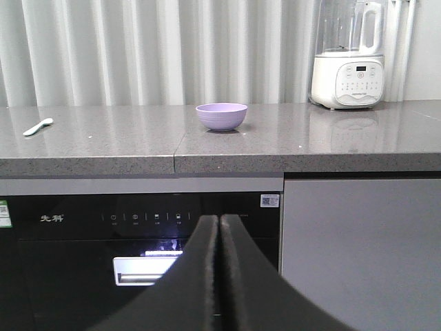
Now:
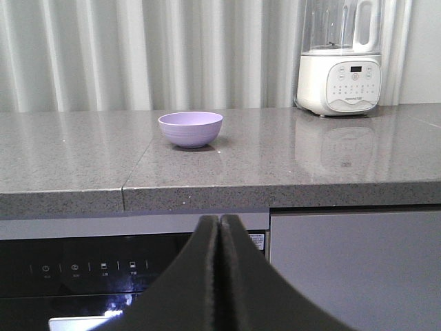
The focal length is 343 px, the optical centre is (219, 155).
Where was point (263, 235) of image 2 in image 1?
[278, 195]
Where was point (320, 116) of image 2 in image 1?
[331, 109]
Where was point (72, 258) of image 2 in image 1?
[133, 210]
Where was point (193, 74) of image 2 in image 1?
[220, 74]
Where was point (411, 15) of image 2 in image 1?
[414, 22]
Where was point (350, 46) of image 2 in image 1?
[357, 49]
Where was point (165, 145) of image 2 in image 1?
[200, 129]
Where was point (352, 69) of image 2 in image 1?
[358, 69]
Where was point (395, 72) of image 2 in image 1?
[400, 72]
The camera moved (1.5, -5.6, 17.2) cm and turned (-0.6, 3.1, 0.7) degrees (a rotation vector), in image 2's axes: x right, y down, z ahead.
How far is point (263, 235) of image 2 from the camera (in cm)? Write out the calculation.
Match in image 1: (278, 195)
Lens distortion: small
Without the rotation = (278, 195) rotated by (0.6, -3.1, -0.7) degrees = (259, 190)
Shift in y = 190 - 235 = -45 px
Pixels from centre = 190 - 155 = 35 px
Depth = (focal length * move down - pixels from centre * move ahead) / shift = (343 * (-5.6) - 35 * 17.2) / (-45) = (-1920.8 - 602) / (-45) = -2522.8 / (-45) = 56.1 cm
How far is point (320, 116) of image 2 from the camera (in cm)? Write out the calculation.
Match in image 1: (331, 109)
Lens distortion: small
Without the rotation = (331, 109) rotated by (0.6, -3.1, -0.7) degrees = (310, 105)
Shift in y = 105 - 116 = -11 px
Pixels from centre = 105 - 155 = -50 px
Depth = (focal length * move down - pixels from centre * move ahead) / shift = (343 * (-5.6) - (-50) * 17.2) / (-11) = (-1920.8 - (-860)) / (-11) = -1060.8 / (-11) = 96.4 cm
